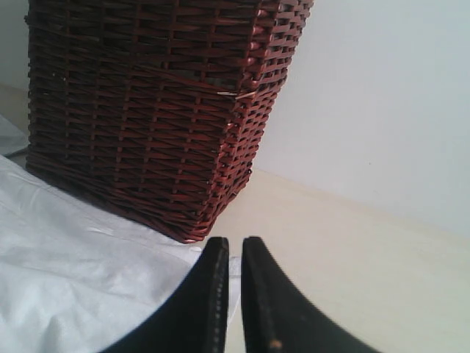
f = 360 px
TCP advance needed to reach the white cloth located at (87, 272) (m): 0.210
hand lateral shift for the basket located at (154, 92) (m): left: 0.082
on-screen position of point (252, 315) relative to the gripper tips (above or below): below
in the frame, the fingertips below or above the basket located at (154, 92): below
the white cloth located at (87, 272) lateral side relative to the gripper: left
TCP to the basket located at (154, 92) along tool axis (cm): 29.5
